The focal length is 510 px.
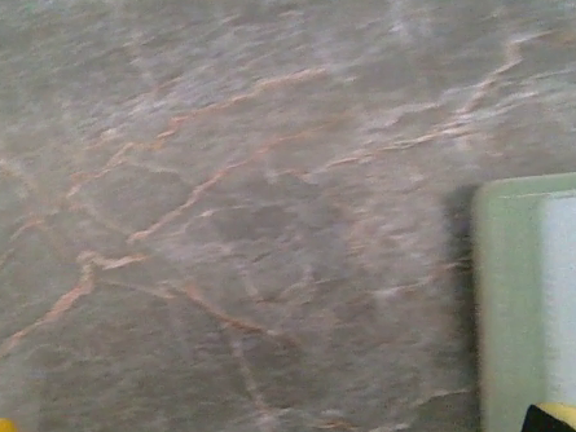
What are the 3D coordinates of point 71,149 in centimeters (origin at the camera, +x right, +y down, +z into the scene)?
(-4.9, -1.5, 11.3)

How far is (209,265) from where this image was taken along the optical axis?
113 millimetres

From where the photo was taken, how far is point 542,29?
11.6cm

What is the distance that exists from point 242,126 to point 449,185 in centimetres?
4.8

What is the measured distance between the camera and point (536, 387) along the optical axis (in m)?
0.115

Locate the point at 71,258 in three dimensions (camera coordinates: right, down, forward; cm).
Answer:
(-4.9, 1.0, 11.2)

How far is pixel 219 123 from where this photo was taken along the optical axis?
11.4cm

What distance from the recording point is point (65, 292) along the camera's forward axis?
0.112 meters

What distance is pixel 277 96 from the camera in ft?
0.375

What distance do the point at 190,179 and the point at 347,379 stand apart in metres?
0.057

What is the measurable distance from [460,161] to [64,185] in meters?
0.089

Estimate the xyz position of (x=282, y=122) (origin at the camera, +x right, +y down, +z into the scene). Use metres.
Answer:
(-0.001, -0.021, 0.114)

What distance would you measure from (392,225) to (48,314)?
0.080 metres

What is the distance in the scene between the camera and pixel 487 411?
0.115m

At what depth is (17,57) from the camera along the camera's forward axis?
4.44 inches

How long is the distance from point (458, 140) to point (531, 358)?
52 mm

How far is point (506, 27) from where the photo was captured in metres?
0.116

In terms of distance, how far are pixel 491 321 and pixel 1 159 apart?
116mm
